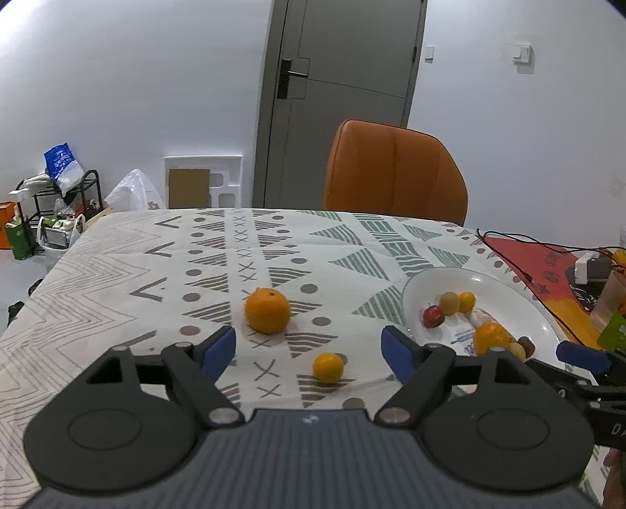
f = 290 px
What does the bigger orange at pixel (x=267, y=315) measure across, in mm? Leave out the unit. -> 42
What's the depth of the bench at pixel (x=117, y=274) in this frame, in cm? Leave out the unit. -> 29.3
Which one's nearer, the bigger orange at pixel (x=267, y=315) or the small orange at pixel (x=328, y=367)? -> small orange
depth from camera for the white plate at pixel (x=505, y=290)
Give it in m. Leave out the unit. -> 0.312
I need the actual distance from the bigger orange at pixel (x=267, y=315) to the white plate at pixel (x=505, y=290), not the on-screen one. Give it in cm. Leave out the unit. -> 29.5
